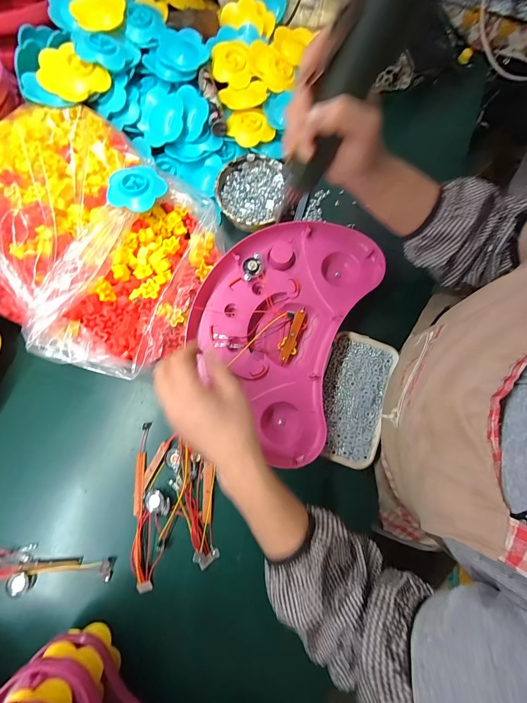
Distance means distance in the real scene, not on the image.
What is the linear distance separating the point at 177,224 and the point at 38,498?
43.1cm

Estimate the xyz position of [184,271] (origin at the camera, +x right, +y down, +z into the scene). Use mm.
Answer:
(-114, -116, 438)

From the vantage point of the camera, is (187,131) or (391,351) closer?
(391,351)

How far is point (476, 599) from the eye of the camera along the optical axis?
0.680ft

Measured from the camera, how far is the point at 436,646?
211 mm

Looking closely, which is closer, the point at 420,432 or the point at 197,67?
the point at 420,432

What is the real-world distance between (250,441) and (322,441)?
14.0 centimetres

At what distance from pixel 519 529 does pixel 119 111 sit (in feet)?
2.208

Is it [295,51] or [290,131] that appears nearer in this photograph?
[290,131]

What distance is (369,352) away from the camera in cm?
44.2

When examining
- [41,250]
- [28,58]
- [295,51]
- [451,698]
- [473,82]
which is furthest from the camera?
[473,82]

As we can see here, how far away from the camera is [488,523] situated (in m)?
0.194

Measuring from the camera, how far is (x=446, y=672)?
19.6 centimetres

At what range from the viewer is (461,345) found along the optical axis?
0.255 m

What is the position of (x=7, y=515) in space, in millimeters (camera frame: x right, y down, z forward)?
(-341, 218, 403)

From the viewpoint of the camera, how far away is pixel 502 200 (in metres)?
0.358

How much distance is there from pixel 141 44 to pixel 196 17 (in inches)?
4.36

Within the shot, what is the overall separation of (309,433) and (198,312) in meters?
0.219

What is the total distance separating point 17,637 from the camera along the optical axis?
389mm

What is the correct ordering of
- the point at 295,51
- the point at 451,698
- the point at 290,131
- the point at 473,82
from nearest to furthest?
the point at 451,698
the point at 290,131
the point at 295,51
the point at 473,82

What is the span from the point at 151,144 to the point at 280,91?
9.27 inches

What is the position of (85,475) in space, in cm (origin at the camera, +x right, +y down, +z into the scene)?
(-24.7, 17.2, 42.1)

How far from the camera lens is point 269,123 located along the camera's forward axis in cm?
49.0
